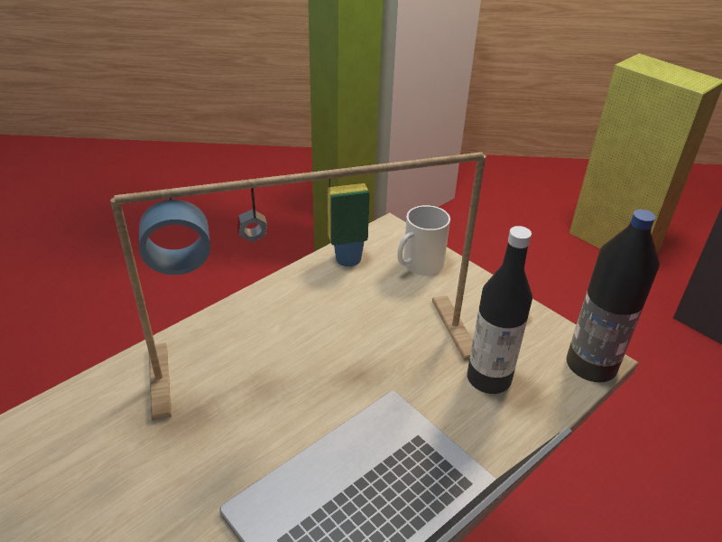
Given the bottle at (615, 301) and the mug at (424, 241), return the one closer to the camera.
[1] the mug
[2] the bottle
2
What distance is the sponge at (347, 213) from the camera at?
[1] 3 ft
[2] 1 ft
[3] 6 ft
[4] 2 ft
1
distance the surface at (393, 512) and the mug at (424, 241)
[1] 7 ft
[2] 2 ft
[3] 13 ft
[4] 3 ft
2
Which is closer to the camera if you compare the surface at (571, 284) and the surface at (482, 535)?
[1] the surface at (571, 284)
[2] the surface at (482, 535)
2
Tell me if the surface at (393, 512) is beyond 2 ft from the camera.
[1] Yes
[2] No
1
